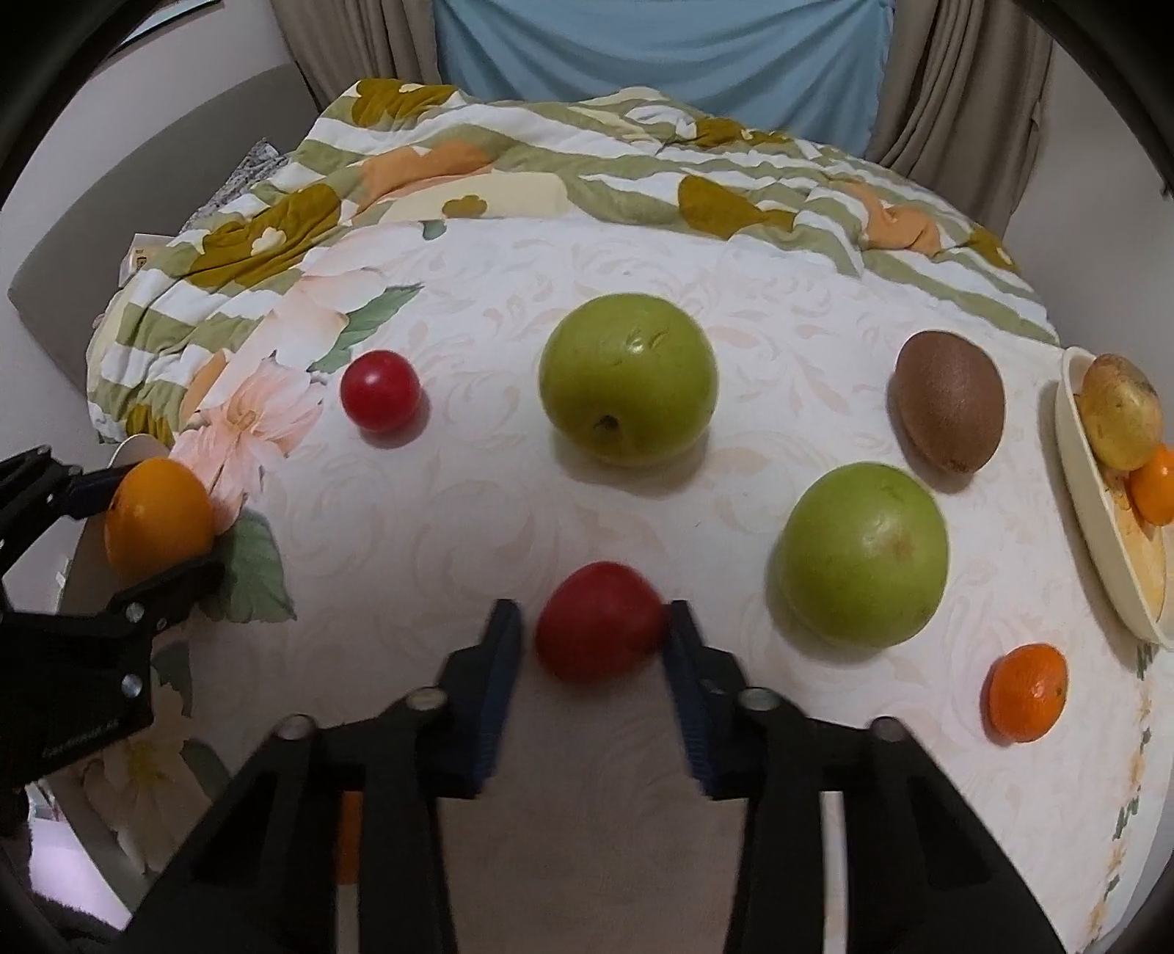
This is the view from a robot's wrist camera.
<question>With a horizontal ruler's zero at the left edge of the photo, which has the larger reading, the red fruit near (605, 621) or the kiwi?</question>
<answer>the kiwi</answer>
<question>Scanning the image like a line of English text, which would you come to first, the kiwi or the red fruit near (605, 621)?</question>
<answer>the red fruit</answer>
